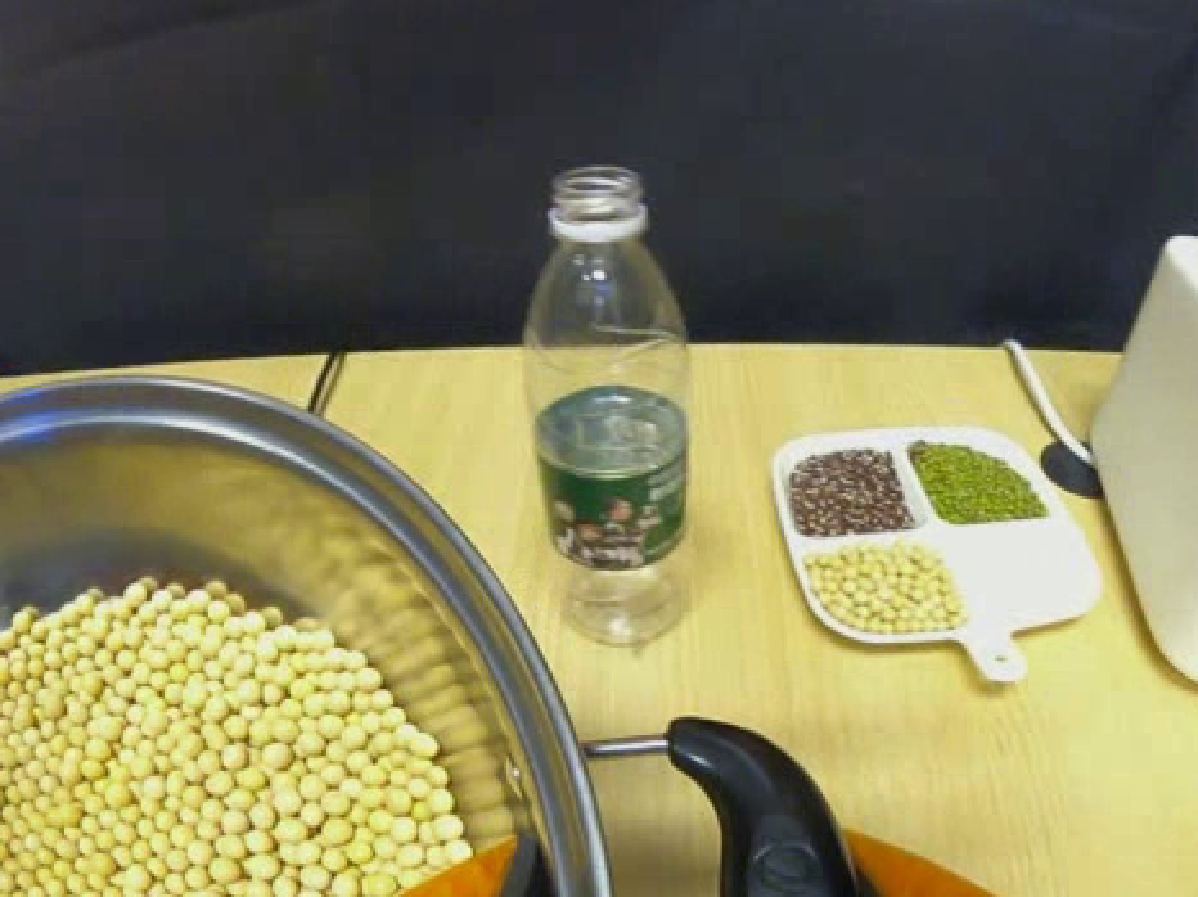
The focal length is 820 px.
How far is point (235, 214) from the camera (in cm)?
52.7
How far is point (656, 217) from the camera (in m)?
0.580
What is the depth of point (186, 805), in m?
0.167
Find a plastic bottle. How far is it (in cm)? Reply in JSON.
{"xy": [607, 345], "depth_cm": 26.9}
